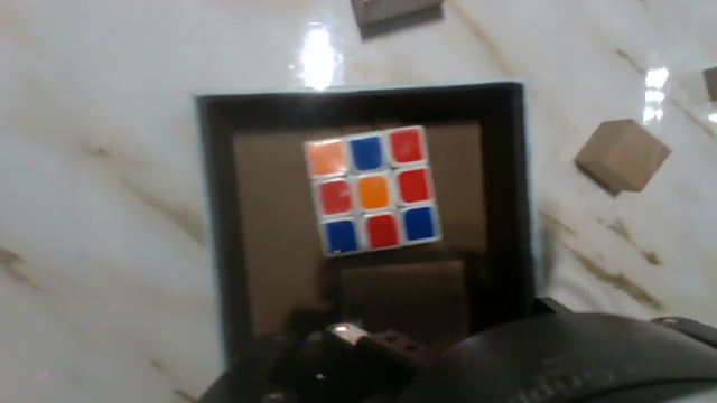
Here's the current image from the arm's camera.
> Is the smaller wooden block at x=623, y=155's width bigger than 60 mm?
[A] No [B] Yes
A
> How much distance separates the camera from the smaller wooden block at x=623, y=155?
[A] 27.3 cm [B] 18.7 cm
A
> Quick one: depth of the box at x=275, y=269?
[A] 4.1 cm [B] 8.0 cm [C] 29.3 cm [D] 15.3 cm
C
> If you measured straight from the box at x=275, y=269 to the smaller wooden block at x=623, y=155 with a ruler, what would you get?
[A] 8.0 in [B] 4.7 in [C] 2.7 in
A
